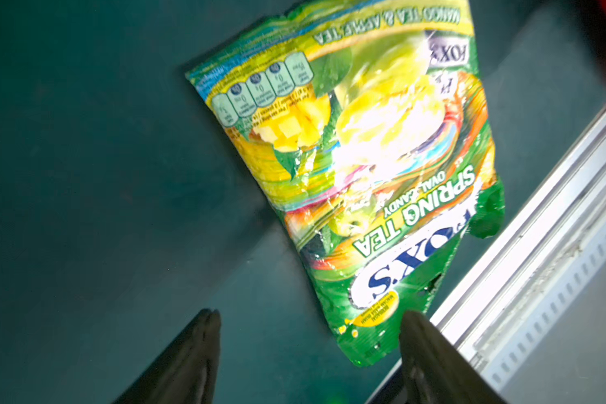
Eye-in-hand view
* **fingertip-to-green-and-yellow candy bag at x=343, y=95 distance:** 8.4 cm
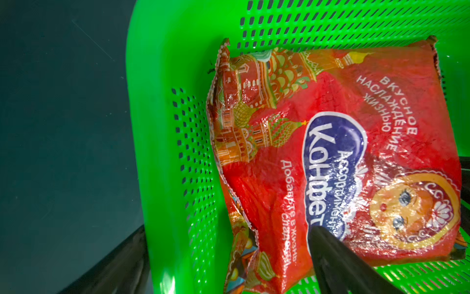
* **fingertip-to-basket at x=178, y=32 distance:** 11.2 cm
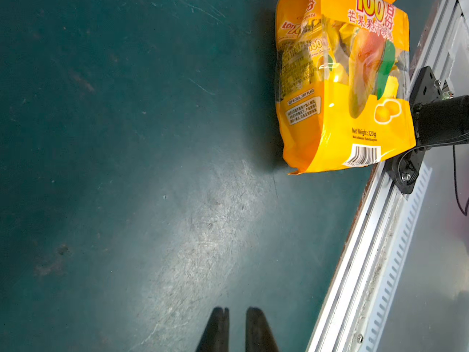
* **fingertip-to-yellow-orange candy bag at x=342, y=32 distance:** 22.6 cm
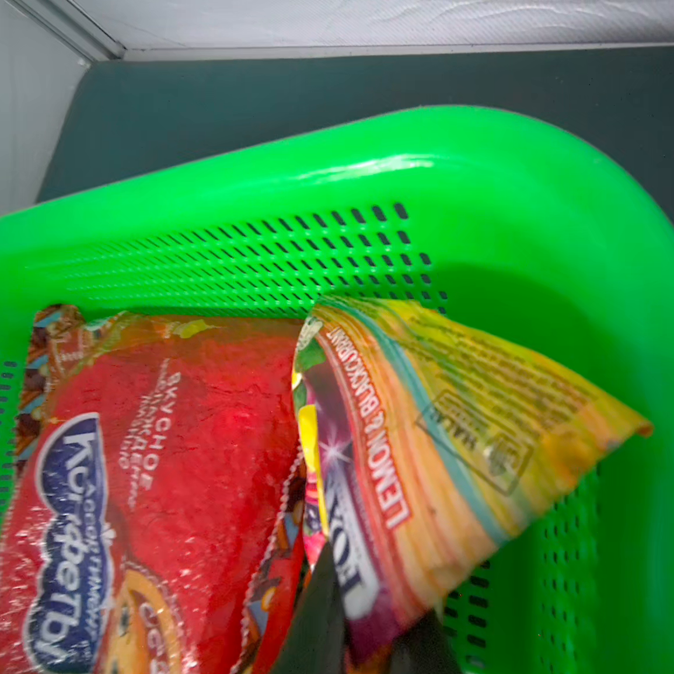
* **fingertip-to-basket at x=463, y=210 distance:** 9.2 cm
